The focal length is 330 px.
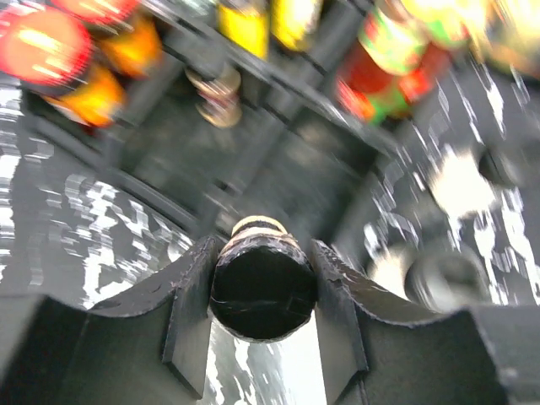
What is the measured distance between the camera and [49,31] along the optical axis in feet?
0.852

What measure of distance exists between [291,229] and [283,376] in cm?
15.5

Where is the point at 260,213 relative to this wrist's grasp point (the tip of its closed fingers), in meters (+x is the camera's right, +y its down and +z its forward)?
(-0.010, -0.010, 0.224)

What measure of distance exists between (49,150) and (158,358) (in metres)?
0.406

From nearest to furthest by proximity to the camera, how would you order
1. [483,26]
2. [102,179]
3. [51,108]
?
[102,179] < [51,108] < [483,26]

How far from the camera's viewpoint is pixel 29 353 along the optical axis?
0.035m

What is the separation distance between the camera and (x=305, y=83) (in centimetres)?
31.9

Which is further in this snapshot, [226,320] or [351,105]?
[351,105]

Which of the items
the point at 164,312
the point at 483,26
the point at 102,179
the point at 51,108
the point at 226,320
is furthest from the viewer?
the point at 483,26

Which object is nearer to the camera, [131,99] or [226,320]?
[226,320]

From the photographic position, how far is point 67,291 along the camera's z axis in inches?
13.78

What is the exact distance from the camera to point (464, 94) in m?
0.420

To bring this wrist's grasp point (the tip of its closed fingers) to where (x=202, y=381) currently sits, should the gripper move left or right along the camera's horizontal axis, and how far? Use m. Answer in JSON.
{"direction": "left", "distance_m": 0.022}

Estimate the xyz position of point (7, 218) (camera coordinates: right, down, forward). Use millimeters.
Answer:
(-295, 15, 364)

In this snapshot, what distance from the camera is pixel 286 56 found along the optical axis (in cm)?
42.0

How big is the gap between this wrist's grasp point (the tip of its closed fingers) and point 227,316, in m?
0.040

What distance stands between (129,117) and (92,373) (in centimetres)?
30.4

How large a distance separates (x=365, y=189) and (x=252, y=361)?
211 millimetres

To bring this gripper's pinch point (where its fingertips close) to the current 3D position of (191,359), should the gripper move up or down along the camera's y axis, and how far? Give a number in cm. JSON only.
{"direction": "down", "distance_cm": 2.6}

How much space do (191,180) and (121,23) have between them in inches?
6.52

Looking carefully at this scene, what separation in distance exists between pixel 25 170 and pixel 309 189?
1.078 ft

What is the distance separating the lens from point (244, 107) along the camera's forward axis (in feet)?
1.311

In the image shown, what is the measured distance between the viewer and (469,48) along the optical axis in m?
0.409

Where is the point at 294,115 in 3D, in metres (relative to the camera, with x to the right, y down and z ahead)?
(0.024, -0.096, 0.350)

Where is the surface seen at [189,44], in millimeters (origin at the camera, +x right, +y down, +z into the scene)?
(-83, -163, 329)

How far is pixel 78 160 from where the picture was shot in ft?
1.250

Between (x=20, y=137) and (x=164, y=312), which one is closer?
(x=164, y=312)
